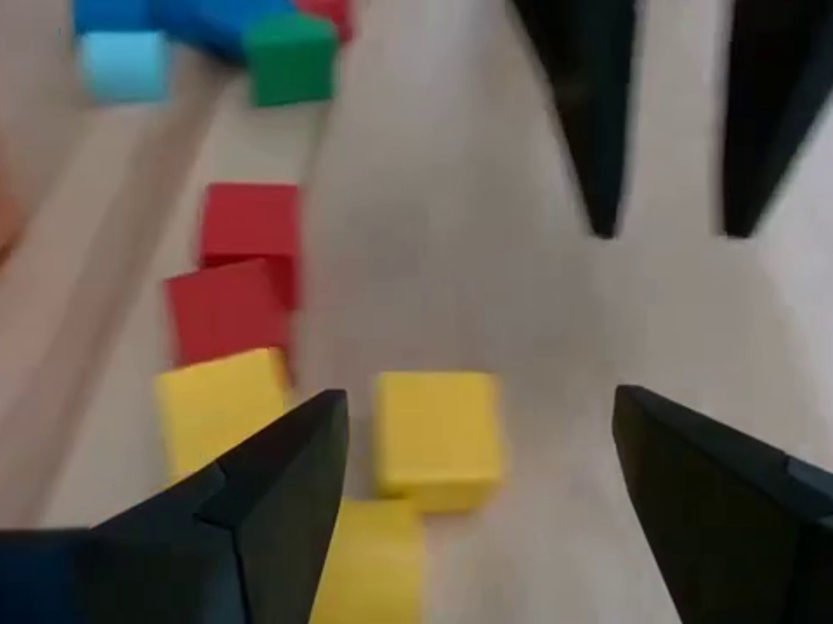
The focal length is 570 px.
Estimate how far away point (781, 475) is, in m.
0.071
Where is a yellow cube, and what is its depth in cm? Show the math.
Location: (439, 432)
Edges: (439, 373), (439, 510)
Apparent size = 510 - 373 = 137 px
Physical size ~ 3.5 cm
Distance = focal length * physical size / apparent size = 570 * 3.5 / 137 = 14.6 cm
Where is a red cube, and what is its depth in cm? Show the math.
Location: (250, 215)
Edges: (202, 247), (299, 247)
Apparent size = 299 - 202 = 97 px
Physical size ~ 2.8 cm
Distance = focal length * physical size / apparent size = 570 * 2.8 / 97 = 16.5 cm
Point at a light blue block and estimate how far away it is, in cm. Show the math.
Location: (122, 58)
Edges: (124, 33), (124, 103)
Apparent size = 103 - 33 = 70 px
Physical size ~ 2.8 cm
Distance = focal length * physical size / apparent size = 570 * 2.8 / 70 = 22.8 cm
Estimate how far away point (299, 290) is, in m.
0.188
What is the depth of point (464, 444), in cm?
14.1
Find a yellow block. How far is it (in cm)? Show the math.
Location: (223, 396)
Edges: (164, 428), (290, 397)
Apparent size = sqrt((290 - 164)**2 + (428 - 397)**2) = 130 px
Physical size ~ 3.0 cm
Distance = focal length * physical size / apparent size = 570 * 3.0 / 130 = 13.2 cm
